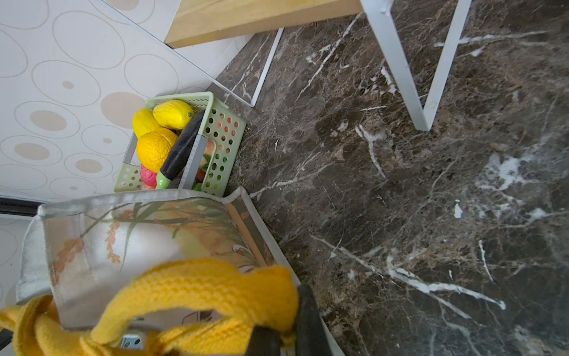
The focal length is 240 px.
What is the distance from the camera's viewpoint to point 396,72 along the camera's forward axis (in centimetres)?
15.5

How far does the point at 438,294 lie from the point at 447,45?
0.226 m

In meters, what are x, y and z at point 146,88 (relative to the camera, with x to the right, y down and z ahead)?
(-0.313, -0.192, 0.535)

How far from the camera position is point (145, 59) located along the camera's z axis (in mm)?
486

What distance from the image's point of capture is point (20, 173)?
0.623m

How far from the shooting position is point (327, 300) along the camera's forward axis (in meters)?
0.255

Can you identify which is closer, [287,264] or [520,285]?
[520,285]

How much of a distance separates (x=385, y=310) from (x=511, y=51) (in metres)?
0.246

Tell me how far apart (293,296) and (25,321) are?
24.0cm

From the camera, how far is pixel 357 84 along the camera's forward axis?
0.965ft

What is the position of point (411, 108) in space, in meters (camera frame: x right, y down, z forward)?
(0.109, -0.056, 0.196)

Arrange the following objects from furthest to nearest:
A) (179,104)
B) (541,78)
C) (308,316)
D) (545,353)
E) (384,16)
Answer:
(179,104) > (541,78) > (545,353) > (384,16) > (308,316)

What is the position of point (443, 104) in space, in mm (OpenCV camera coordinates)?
(157, -68, 225)

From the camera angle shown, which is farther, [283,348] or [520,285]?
[520,285]

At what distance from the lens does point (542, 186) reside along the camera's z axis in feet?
0.562

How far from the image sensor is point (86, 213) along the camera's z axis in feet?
0.710

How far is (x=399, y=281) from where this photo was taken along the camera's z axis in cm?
21.7

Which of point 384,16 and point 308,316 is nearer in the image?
point 308,316

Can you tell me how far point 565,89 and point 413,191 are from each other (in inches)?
5.18

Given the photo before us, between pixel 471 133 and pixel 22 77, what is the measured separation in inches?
28.68

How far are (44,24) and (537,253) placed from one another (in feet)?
2.290

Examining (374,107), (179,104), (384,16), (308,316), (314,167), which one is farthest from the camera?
(179,104)

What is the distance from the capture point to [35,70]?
0.449 m
